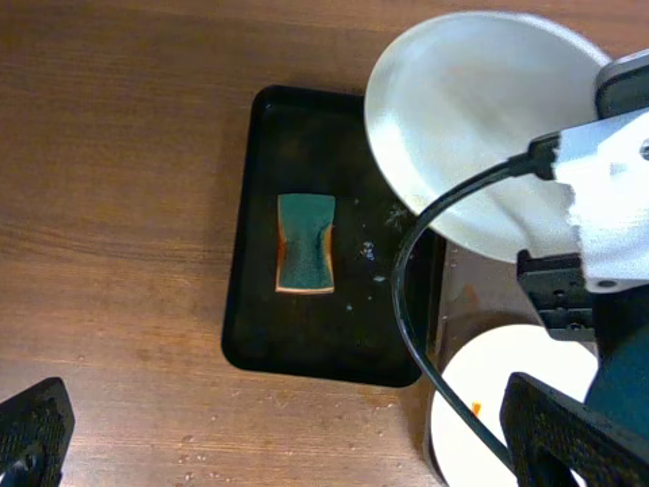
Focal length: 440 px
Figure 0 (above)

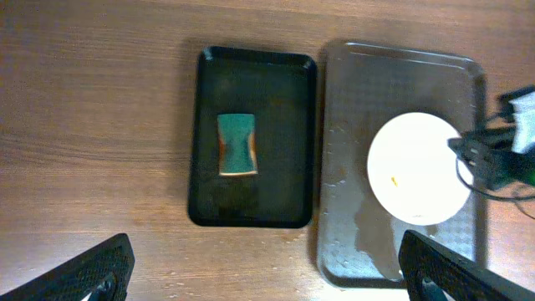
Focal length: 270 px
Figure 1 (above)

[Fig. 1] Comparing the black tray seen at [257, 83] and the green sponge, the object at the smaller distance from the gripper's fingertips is the green sponge.
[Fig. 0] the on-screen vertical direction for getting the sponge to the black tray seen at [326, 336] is down
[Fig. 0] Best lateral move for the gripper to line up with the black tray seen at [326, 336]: right.
